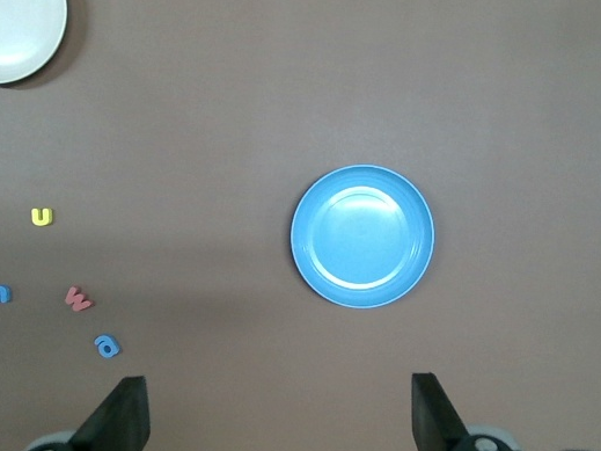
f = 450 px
Input: How wide is the blue plate at (363, 226), so I know how far to open the claw? Roughly is fine. Tell me briefly.
Output: Something like 20 cm.
Input: What's the depth to the blue plate at (363, 226)? Roughly is fine. Answer in a sentence.
Output: The camera is 63 cm from the blue plate at (363, 226).
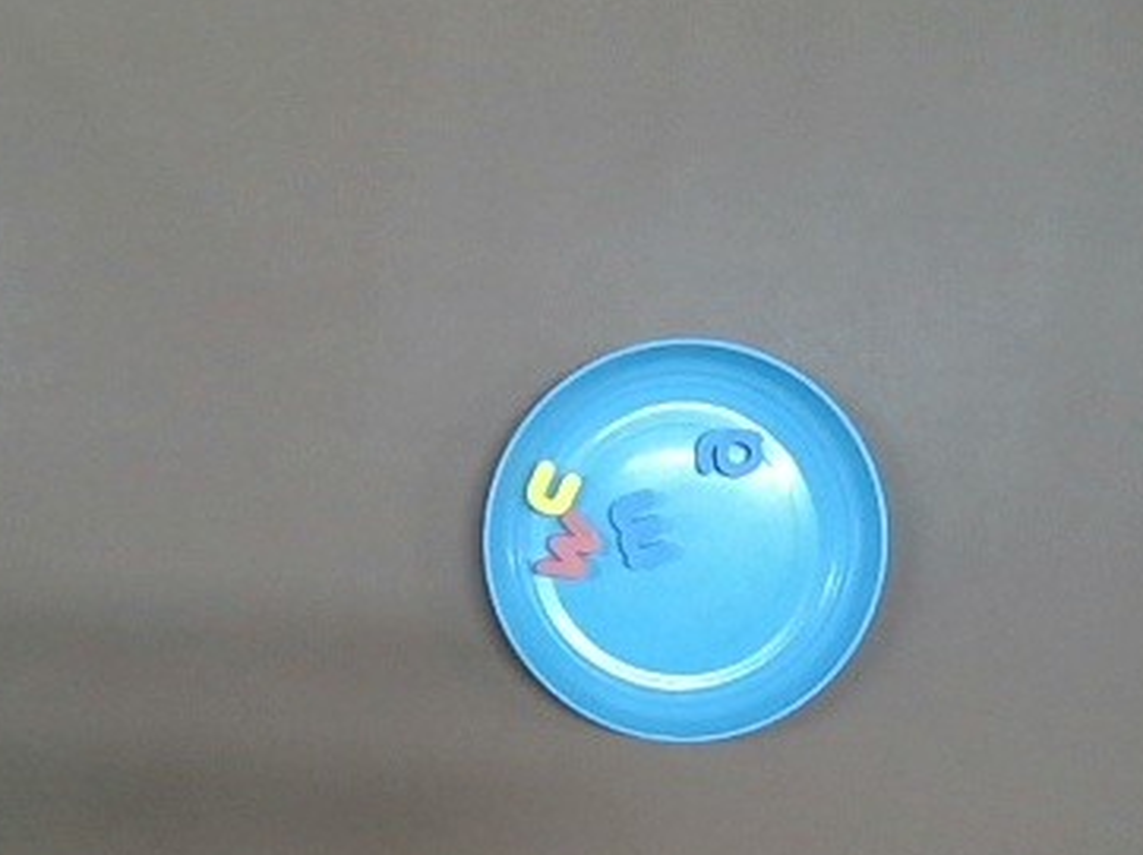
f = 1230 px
Input: What's the depth to the blue plate at (689, 512)? Roughly is fine. Answer in a sentence.
Output: The camera is 61 cm from the blue plate at (689, 512).
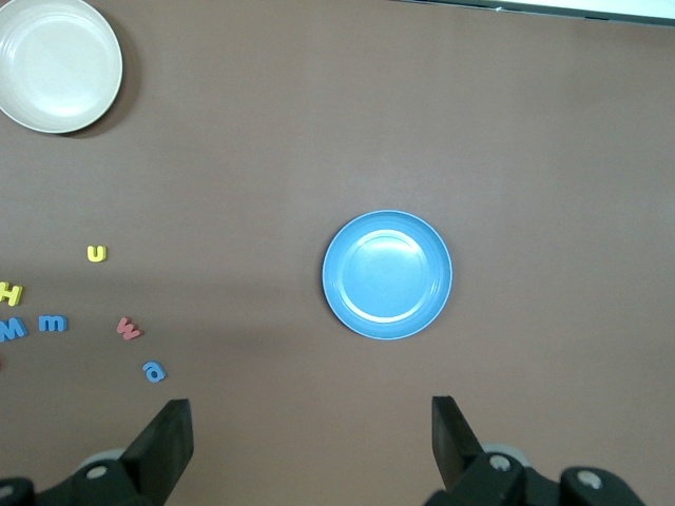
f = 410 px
Input: What's the depth to the blue plate at (387, 266)? Roughly is fine. Answer in a sentence.
Output: The camera is 63 cm from the blue plate at (387, 266).
